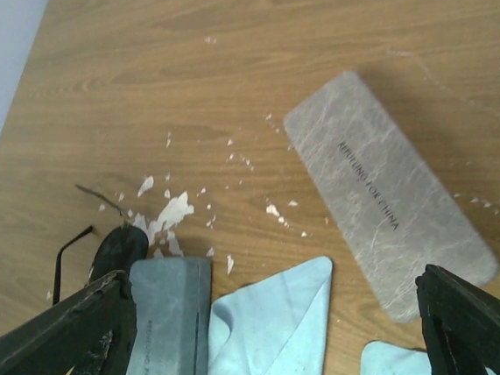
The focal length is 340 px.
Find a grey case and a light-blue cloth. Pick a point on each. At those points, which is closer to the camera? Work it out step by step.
Grey case: at (400, 223), depth ≈ 19.7 cm
Light-blue cloth: at (268, 326), depth ≈ 25.7 cm
Compare the depths: 19.7 < 25.7
Closer to the camera: grey case
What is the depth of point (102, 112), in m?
0.452
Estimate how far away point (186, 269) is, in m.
0.268
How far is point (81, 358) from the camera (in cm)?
7.8
